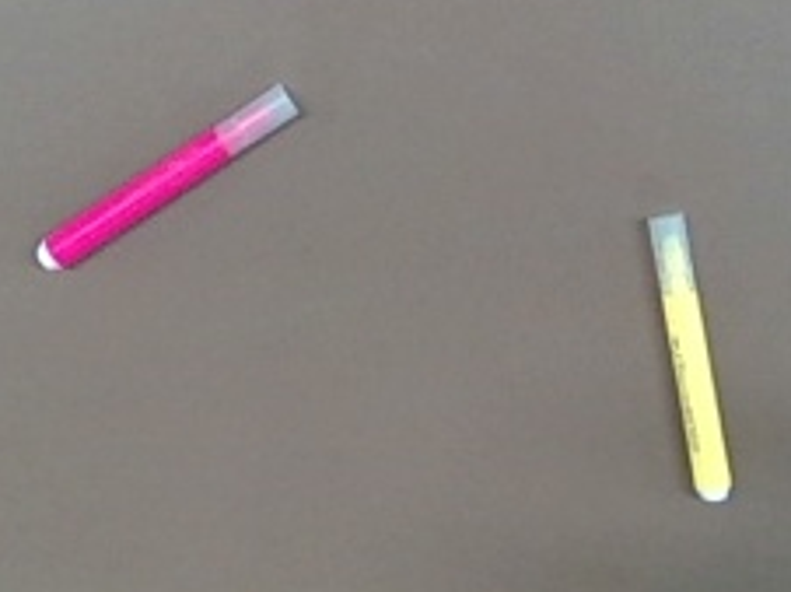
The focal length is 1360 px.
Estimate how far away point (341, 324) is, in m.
0.61
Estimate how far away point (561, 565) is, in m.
0.63
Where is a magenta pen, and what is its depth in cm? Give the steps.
Pixel: (243, 127)
Opposite edges: (40, 264), (287, 99)
Span in the image = √((287 − 40)² + (264 − 99)²) = 297 px
True span ≈ 13.2 cm
Depth = focal length × true span ÷ span in the image = 1360 × 13.2 ÷ 297 = 60.4 cm
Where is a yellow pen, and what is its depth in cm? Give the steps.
Pixel: (670, 229)
Opposite edges: (664, 215), (716, 497)
Span in the image = √((716 − 664)² + (497 − 215)²) = 287 px
True span ≈ 13.1 cm
Depth = focal length × true span ÷ span in the image = 1360 × 13.1 ÷ 287 = 62.1 cm
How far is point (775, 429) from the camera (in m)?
0.62
